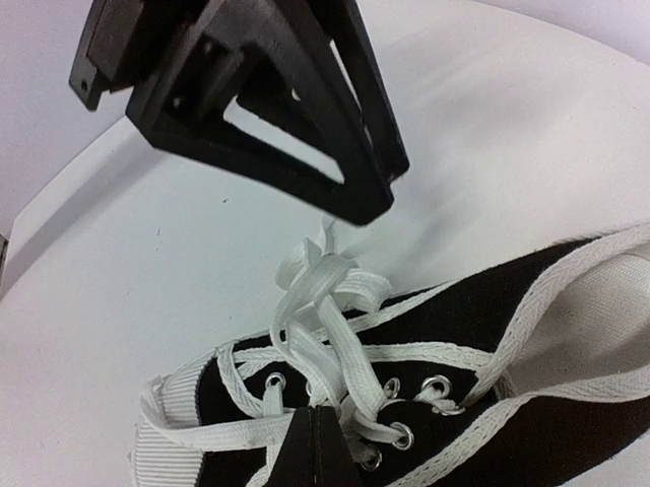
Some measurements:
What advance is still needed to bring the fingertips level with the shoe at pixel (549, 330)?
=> ~34 mm
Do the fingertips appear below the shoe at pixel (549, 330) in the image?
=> yes
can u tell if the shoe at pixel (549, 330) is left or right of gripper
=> right
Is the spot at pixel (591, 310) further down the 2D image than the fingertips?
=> no
